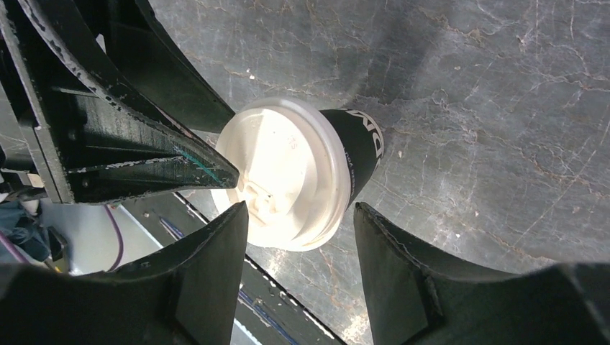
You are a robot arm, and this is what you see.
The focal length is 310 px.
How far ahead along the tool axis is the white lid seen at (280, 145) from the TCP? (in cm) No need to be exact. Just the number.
3
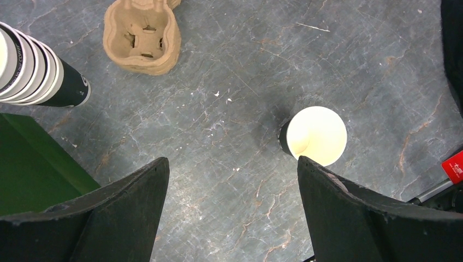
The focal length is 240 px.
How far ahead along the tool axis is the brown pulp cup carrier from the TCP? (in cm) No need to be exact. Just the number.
29
